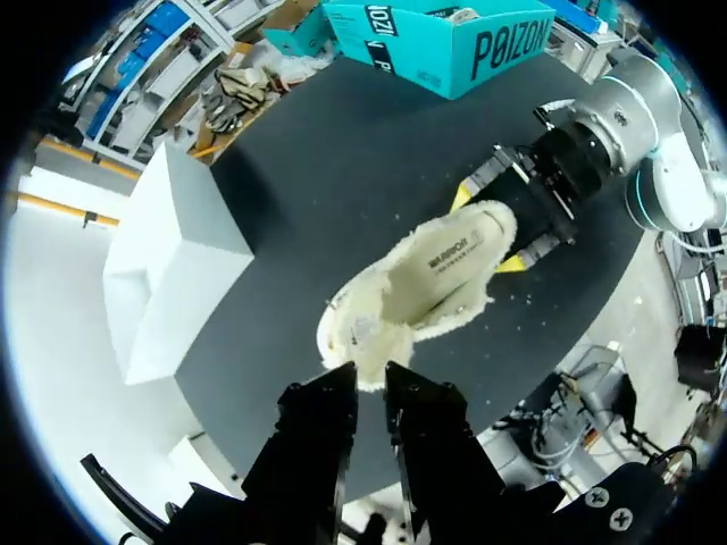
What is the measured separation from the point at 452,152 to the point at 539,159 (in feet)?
0.47

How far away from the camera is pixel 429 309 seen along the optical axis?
0.869ft

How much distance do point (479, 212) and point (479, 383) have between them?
205mm

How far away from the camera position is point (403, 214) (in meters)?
0.30

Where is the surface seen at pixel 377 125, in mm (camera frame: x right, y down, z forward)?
(11, -238, 318)

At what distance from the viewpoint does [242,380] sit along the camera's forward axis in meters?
0.33

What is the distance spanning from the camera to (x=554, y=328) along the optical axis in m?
0.24

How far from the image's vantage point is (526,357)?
0.25 meters

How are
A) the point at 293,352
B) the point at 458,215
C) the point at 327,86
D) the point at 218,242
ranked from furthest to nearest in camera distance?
the point at 327,86, the point at 293,352, the point at 218,242, the point at 458,215

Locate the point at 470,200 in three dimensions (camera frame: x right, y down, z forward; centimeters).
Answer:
(12.9, -10.1, 27.9)

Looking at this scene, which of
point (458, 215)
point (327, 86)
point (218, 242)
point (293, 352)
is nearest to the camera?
point (458, 215)

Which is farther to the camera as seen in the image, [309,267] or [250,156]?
[250,156]

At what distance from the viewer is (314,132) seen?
34.3 centimetres

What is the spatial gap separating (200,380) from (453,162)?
1.906ft

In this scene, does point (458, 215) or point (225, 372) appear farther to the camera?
point (225, 372)

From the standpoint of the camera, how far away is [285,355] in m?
0.32

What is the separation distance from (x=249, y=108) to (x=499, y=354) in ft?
6.16

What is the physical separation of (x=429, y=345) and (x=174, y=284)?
1.109 ft

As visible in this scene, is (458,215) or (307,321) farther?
(307,321)

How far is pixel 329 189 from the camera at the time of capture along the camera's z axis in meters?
0.32

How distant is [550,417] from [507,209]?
1033 millimetres

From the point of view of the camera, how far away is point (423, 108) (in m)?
0.30

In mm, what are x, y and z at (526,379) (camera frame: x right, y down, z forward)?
(202, 130, 244)
